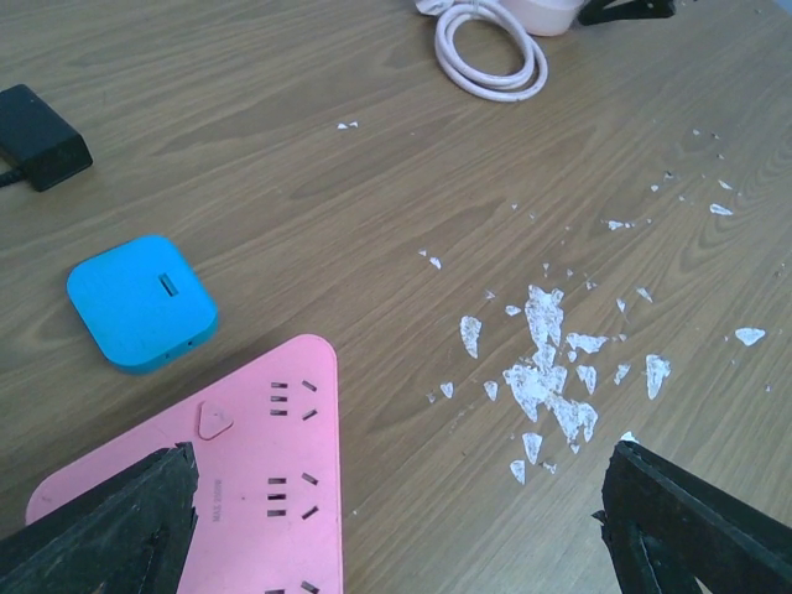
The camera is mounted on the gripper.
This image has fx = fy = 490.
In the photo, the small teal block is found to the left of the gripper.
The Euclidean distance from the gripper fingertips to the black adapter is 0.273 meters.
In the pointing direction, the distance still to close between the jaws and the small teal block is 0.146 meters.
